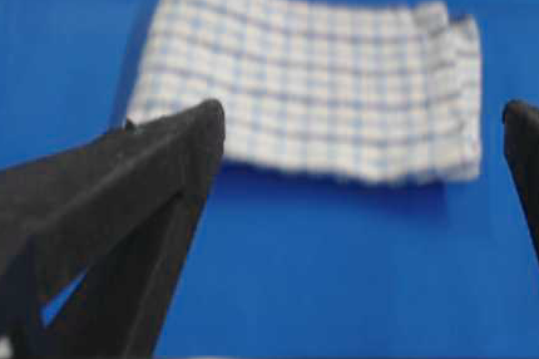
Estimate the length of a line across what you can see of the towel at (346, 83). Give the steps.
Physical size ≈ 18.6 cm
Edges: (141, 56), (480, 102)
Apparent size = √((480 - 141)² + (102 - 56)²) = 342 px
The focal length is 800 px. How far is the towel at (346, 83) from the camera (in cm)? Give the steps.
Distance from the camera = focal length × physical size / apparent size = 800 × 18.6 / 342 = 43.5 cm
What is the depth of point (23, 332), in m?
0.090
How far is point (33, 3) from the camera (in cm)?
48.2
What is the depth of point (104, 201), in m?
0.108
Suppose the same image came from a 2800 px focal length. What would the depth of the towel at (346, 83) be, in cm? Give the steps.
Distance from the camera = focal length × physical size / apparent size = 2800 × 18.6 / 342 = 152.3 cm
